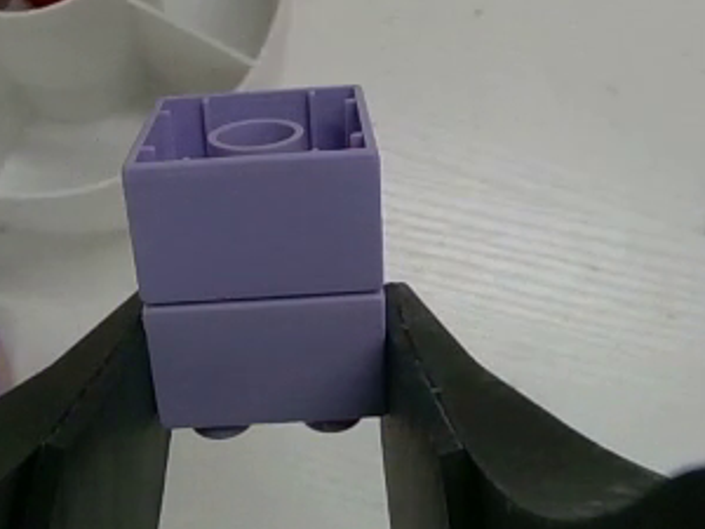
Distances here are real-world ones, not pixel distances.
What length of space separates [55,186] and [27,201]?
0.09m

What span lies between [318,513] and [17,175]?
0.534ft

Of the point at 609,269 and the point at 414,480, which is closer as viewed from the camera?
the point at 414,480

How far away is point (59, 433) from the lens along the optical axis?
8.7 centimetres

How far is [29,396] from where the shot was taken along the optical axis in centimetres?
9.8

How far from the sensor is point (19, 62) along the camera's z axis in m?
0.26

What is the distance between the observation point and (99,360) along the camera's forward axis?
0.354 ft

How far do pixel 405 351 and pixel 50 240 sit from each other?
257 millimetres

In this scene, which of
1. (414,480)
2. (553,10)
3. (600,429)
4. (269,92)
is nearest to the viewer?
(414,480)

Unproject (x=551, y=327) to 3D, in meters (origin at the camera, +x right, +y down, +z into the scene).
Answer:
(0.074, 0.023, 0.356)

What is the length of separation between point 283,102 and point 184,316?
0.124 ft

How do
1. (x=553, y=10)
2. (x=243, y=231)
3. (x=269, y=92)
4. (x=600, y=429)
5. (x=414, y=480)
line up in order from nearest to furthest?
(x=414, y=480) < (x=243, y=231) < (x=269, y=92) < (x=600, y=429) < (x=553, y=10)

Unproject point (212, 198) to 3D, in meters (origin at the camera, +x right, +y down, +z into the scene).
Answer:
(-0.018, -0.008, 0.116)

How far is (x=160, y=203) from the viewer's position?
0.12 m

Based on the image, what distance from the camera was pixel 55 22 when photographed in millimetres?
240

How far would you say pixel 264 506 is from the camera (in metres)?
0.34

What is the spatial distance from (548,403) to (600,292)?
0.05 m

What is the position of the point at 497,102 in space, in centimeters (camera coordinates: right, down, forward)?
(5.7, -6.4, 36.7)

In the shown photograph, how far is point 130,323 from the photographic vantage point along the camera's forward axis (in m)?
0.12

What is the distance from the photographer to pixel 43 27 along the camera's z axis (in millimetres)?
239

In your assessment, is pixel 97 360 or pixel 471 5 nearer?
pixel 97 360

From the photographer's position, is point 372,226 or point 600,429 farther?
point 600,429

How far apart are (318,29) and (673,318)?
0.579 ft
